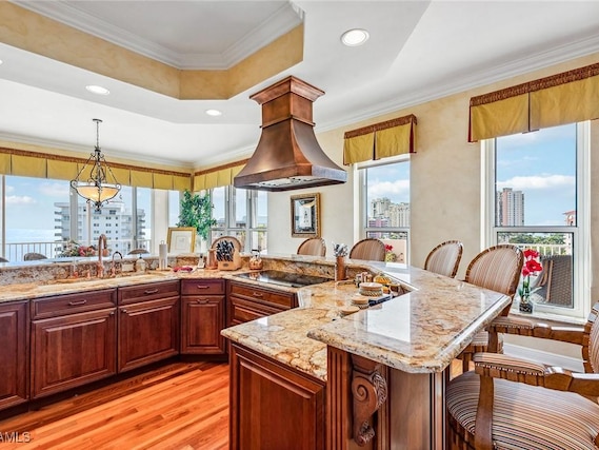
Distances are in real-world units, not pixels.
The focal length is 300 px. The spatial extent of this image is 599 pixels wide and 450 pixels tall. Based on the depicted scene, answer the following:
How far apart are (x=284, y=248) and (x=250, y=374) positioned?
13.3ft

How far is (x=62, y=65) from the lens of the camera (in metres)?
2.21

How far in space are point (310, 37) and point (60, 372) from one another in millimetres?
3130

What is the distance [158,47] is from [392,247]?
3.38 metres

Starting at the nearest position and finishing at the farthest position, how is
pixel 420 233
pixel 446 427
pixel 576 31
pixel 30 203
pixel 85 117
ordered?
pixel 446 427
pixel 576 31
pixel 420 233
pixel 85 117
pixel 30 203

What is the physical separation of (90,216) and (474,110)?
692cm

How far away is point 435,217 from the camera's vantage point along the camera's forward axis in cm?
356

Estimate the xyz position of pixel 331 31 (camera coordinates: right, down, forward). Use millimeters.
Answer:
(201, -1234, 1943)

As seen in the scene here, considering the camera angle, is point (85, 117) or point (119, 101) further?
point (85, 117)

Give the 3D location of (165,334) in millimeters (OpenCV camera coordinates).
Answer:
(-1331, 1089, 3011)

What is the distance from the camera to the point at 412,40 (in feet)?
8.44

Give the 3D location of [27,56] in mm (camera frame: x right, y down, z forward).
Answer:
(-1886, -1170, 2086)

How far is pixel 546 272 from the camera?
3013mm

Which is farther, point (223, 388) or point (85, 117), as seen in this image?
point (85, 117)

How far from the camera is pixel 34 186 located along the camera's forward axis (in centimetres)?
560

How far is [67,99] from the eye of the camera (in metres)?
3.72

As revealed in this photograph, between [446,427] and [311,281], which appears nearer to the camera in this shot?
[446,427]

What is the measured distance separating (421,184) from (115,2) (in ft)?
10.9

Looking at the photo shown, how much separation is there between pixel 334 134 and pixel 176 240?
109 inches

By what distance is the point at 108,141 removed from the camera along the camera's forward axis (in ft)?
18.4

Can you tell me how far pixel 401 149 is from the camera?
3721mm

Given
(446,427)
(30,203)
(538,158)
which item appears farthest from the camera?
(30,203)

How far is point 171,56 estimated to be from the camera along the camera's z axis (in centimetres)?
271
